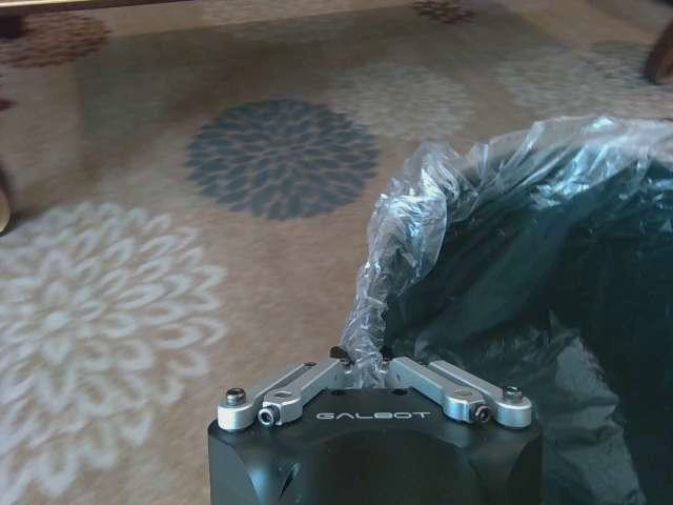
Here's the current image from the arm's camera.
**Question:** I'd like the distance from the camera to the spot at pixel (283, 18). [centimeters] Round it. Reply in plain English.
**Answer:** The spot at pixel (283, 18) appears at a camera distance of 122 cm.

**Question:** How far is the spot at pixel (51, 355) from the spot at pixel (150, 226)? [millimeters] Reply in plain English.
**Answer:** Going straight from the spot at pixel (51, 355) to the spot at pixel (150, 226) covers 241 mm.

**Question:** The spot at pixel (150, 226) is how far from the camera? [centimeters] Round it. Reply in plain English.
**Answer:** From the lens, the spot at pixel (150, 226) is about 69 cm away.

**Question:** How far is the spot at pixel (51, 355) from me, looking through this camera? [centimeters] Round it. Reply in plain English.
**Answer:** The distance from the camera to the spot at pixel (51, 355) is 54 cm.

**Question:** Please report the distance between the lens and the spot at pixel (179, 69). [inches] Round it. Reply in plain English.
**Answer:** The spot at pixel (179, 69) appears at a camera distance of 39 in.

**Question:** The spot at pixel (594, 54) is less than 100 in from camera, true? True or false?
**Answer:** true

